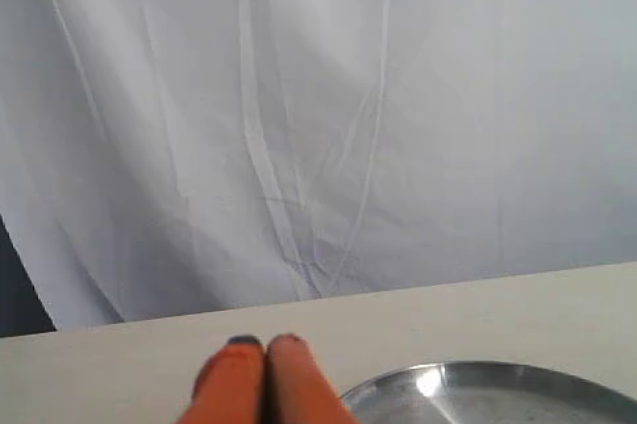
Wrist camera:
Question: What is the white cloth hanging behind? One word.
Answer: Table

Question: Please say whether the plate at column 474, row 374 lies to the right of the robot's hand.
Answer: yes

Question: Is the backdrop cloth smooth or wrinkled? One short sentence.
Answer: The backdrop cloth is wrinkled.

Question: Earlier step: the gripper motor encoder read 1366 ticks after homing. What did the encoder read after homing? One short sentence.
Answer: The encoder read 1366 ticks after homing.

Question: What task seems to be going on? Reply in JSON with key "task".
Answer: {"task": "unclear, the gripper is near a round metal dish, perhaps to pick or place something"}

